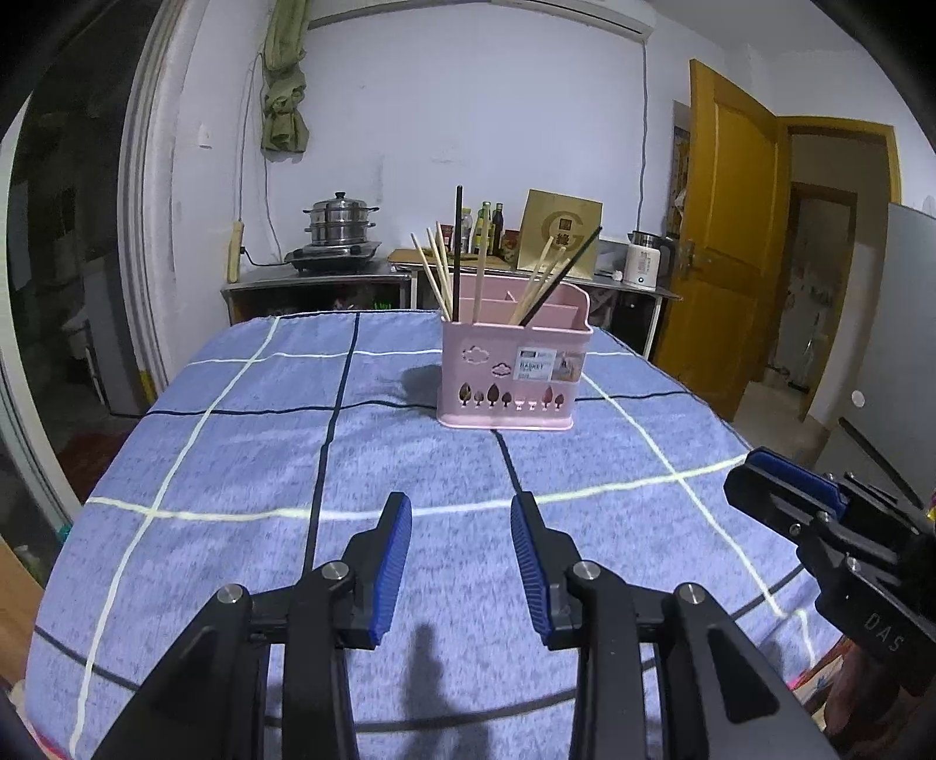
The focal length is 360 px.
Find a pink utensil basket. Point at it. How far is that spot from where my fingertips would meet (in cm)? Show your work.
Where the fingertips would meet: at (463, 502), depth ≈ 13.1 cm
Pink utensil basket: at (505, 376), depth ≈ 34.5 cm
Forward = object depth - fingertip depth = 34.5 - 13.1 = 21.4 cm
Right of the fingertips ≈ 4.0 cm
Down from the fingertips ≈ -6.6 cm
Straight-line distance = √(forward² + right² + down²) = √(21.4² + 4.0² + (-6.6)²) = 22.7 cm
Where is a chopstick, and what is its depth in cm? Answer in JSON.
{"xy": [550, 286], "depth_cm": 28.8}
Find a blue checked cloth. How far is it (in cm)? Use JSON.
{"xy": [293, 418], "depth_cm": 34.7}
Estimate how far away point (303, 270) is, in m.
1.175
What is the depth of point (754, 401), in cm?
215.7
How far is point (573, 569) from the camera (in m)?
0.077
